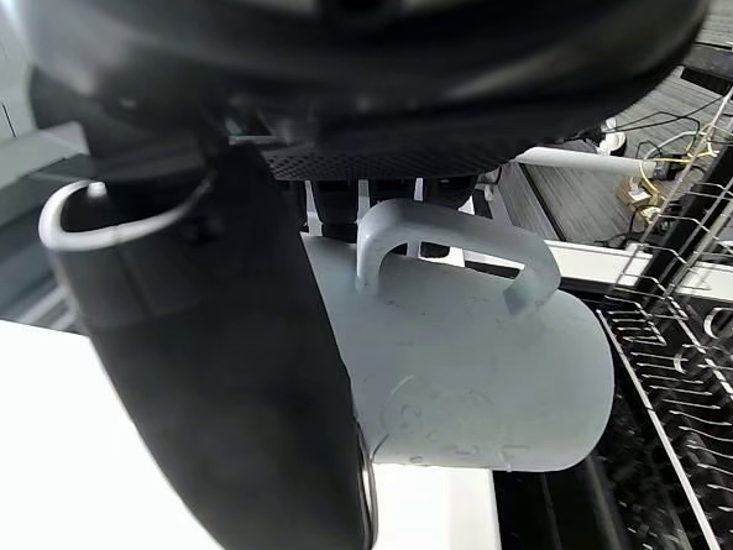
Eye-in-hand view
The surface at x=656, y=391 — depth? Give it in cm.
Approx. 45.8 cm
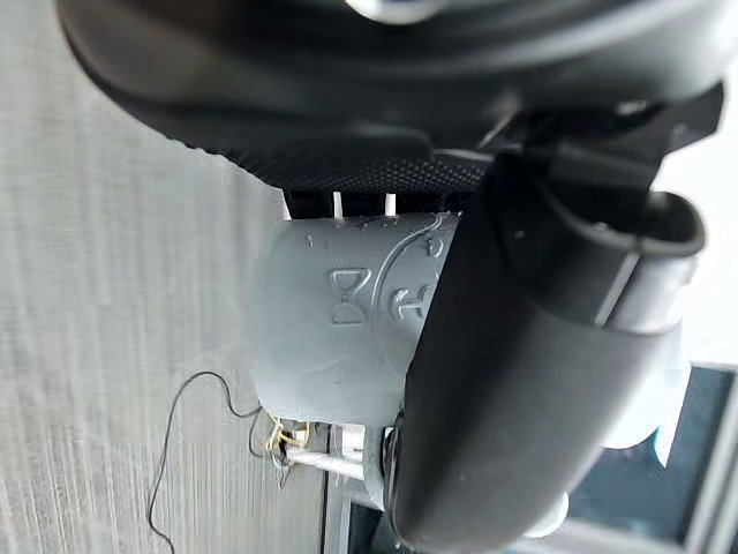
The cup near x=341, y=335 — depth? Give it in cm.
Approx. 8.5 cm
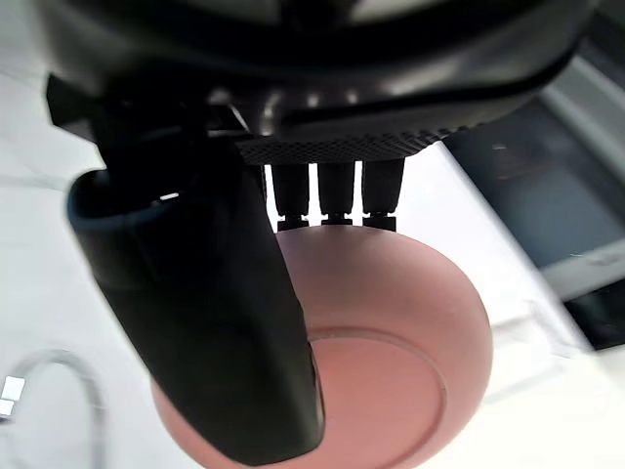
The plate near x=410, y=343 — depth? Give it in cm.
Approx. 9.7 cm
